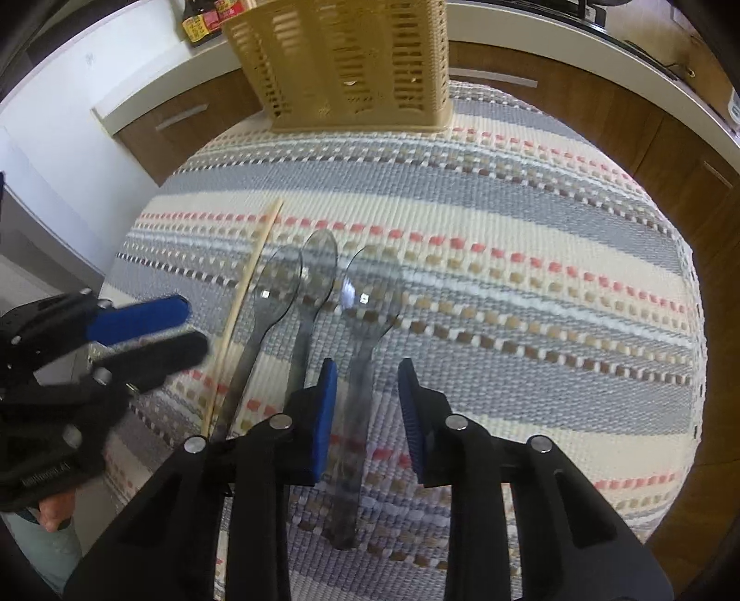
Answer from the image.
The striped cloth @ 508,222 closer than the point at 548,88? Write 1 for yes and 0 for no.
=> 1
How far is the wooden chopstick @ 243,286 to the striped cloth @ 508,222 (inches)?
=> Best guess: 7.2 inches.
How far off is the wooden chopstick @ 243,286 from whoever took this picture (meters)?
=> Close to 0.181 meters.
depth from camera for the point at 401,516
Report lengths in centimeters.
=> Roughly 11.3 centimeters.
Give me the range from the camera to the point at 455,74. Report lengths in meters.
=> The camera is 0.253 meters from the point at 455,74.
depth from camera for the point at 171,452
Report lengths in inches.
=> 5.7 inches.
